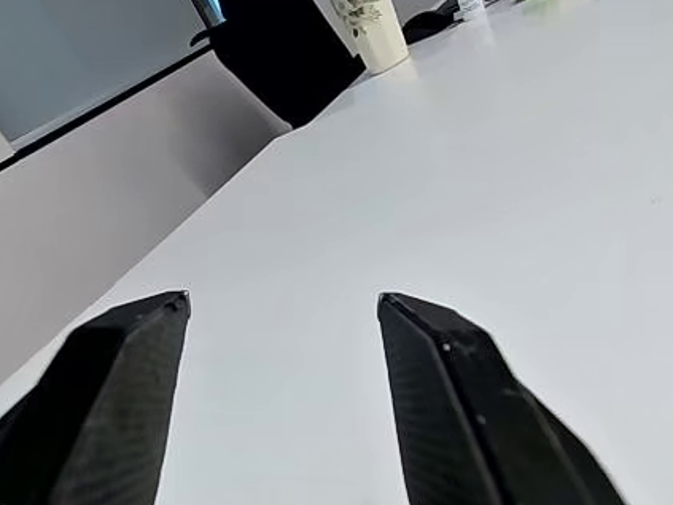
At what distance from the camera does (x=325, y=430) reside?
20.4 centimetres

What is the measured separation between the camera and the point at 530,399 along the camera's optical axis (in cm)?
6.3

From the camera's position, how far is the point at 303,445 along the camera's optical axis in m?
0.203

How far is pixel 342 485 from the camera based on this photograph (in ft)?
0.577

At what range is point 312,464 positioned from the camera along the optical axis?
0.191m

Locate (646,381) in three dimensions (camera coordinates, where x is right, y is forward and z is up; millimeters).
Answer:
(99, 161, -42)

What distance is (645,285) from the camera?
194 millimetres

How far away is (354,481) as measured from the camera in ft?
0.574

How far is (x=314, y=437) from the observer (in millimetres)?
203

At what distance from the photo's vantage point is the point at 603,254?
21.9cm
